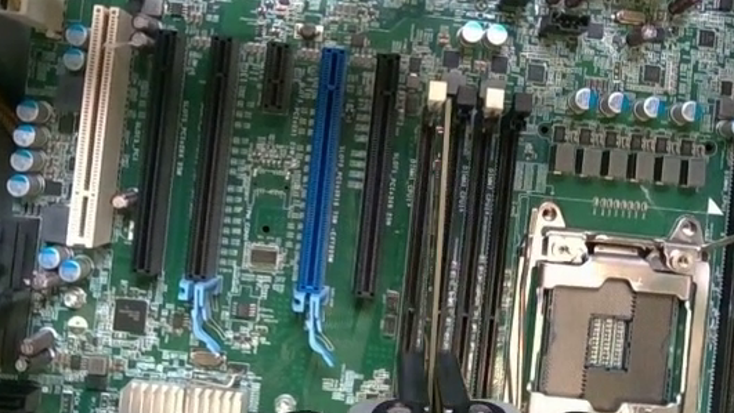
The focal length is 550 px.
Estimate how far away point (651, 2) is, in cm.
21.5
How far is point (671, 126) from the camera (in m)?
0.215
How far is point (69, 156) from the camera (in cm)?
20.5
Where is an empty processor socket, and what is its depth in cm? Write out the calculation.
Pixel: (610, 339)
Edges: (527, 314), (705, 334)
Span in the image = √((705 − 527)² + (334 − 314)²) = 179 px
True span ≈ 7.2 cm
Distance = focal length × true span ÷ span in the image = 550 × 7.2 ÷ 179 = 22.1 cm
